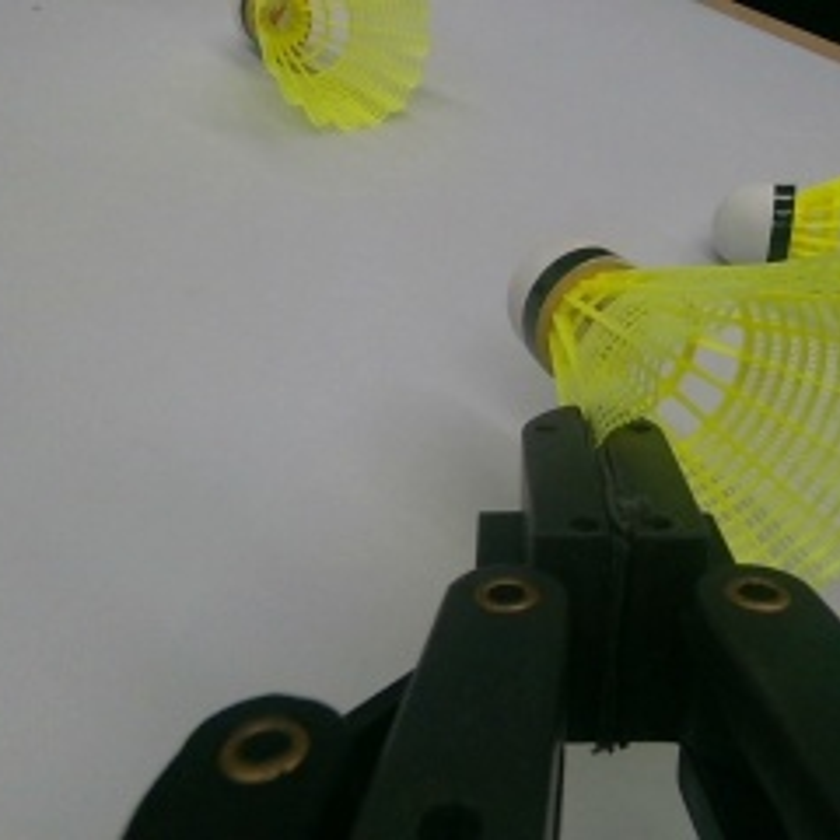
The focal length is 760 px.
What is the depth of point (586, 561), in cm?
8.0
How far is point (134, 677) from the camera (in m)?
0.13
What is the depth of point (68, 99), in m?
0.26
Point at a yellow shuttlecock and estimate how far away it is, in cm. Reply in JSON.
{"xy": [344, 50], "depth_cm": 27.8}
